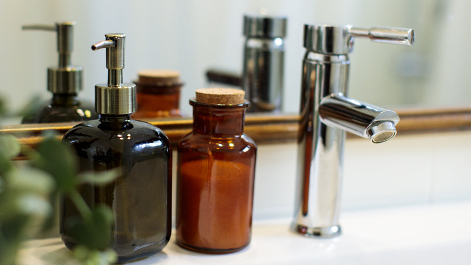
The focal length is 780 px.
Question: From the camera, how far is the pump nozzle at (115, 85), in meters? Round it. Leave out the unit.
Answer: 0.61

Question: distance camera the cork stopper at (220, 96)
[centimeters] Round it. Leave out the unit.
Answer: 64

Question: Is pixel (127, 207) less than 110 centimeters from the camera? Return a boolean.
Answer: true

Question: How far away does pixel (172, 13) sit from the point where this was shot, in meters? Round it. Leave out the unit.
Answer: 0.75

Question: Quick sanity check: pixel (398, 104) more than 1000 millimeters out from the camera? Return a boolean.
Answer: false

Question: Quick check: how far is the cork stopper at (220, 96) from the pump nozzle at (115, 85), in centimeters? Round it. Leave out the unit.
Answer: 9

